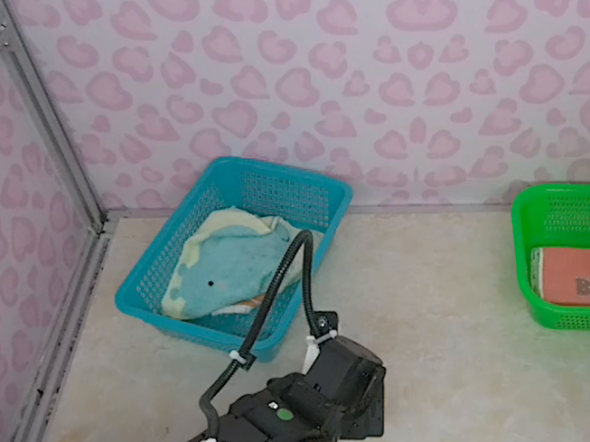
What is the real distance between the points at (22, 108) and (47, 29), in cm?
13.6
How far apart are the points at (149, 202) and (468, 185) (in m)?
0.588
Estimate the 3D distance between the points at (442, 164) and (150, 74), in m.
0.501
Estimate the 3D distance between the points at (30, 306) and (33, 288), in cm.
3.3
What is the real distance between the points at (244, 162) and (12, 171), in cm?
35.8
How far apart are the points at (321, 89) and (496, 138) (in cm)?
30.6
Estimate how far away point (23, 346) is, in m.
1.063
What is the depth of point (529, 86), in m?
1.080
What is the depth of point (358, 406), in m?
0.689
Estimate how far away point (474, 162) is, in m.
1.194
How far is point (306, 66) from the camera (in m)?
1.048
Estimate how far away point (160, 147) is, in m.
1.166
